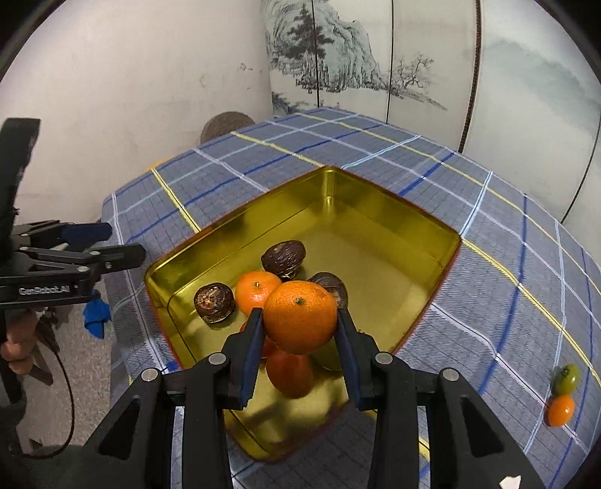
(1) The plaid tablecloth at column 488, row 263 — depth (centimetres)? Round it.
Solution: 21 centimetres
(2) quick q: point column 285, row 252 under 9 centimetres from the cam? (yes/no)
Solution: no
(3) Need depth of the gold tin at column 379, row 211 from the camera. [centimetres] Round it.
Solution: 24 centimetres
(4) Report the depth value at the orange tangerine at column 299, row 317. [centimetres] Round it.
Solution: 10 centimetres
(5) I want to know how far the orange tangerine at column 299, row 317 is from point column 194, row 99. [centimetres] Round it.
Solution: 172 centimetres
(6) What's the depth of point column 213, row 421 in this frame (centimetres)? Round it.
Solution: 5 centimetres
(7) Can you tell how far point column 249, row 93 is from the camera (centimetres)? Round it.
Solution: 141 centimetres
